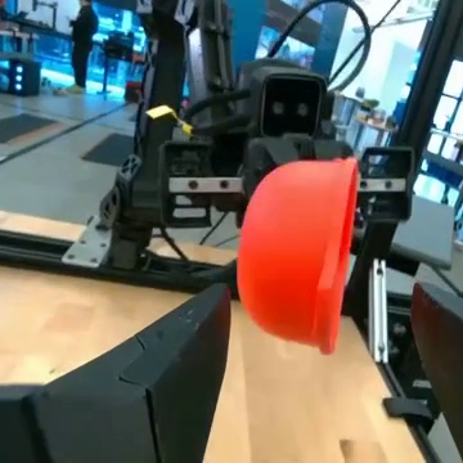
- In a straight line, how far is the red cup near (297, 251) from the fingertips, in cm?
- 1.7 cm
